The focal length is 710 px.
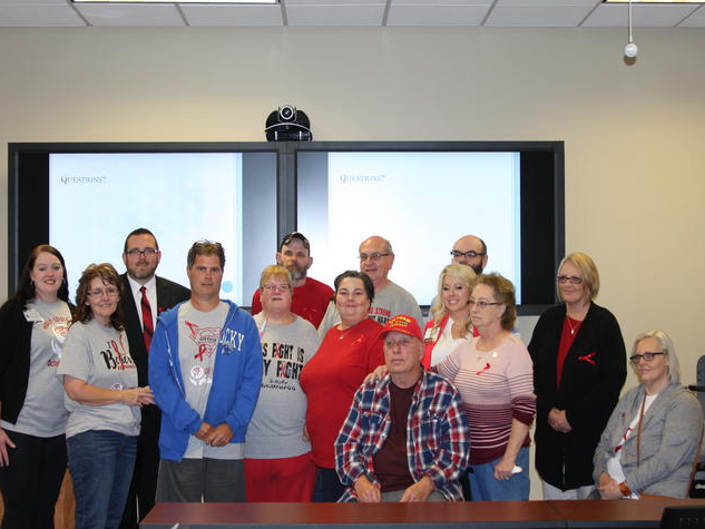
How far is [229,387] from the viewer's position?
2.99 metres

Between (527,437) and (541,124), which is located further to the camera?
(541,124)

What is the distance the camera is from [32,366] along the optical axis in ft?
10.2

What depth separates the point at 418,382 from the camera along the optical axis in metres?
2.76

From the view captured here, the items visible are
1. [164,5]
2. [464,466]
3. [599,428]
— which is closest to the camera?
[464,466]

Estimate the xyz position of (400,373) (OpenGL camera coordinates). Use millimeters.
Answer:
(186, -424, -2764)

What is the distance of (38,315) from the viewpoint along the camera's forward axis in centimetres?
315

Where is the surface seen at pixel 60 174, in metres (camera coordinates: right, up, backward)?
(-1.76, 0.54, -4.29)

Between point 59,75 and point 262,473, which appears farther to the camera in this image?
point 59,75

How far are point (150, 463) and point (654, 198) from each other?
11.5 feet

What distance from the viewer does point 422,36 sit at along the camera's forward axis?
466 centimetres

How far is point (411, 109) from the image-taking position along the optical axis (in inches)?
183

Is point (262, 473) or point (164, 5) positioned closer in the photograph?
point (262, 473)

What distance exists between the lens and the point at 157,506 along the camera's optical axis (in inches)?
81.6

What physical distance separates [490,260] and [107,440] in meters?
2.46

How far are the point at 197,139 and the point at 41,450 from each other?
2255mm

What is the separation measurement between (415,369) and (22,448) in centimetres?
172

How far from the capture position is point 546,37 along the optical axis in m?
4.68

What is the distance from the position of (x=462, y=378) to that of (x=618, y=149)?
2.51 m

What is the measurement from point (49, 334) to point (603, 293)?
3347mm

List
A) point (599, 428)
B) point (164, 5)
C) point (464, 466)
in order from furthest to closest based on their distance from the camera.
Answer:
1. point (164, 5)
2. point (599, 428)
3. point (464, 466)

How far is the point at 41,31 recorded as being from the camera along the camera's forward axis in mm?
4598

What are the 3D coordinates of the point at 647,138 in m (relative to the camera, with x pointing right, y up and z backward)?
(1.94, 0.83, -4.69)
